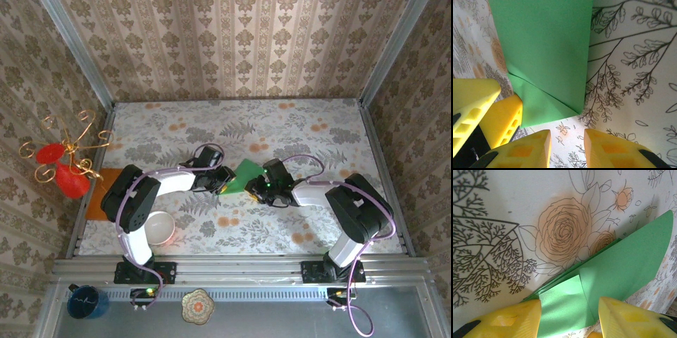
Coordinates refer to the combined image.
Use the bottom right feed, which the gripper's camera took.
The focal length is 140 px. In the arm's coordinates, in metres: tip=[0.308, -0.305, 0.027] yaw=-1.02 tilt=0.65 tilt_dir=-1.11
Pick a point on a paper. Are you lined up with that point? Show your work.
Paper: at (627, 264)
Where the gripper would land, going straight down: (561, 296)
Offset right in the image ≈ 0.072 m
Offset up in the image ≈ 0.001 m
Image right, in the arm's axes = (cos(yaw), sin(yaw)) = (cos(-1.02), sin(-1.02)) = (0.523, -0.852)
Image up, in the arm's axes = (-sin(yaw), cos(yaw)) = (0.852, 0.523)
Move = offset right × image right + offset up × image up = 0.072 × (0.523, -0.852) + 0.001 × (0.852, 0.523) = (0.039, -0.061) m
Goal = tip + move = (0.308, -0.305) + (0.039, -0.061) = (0.347, -0.366) m
Length of the move = √(0.039² + (-0.061)²) = 0.072 m
Lined up (within 0.02 m)? 0.072 ≥ 0.02, so no
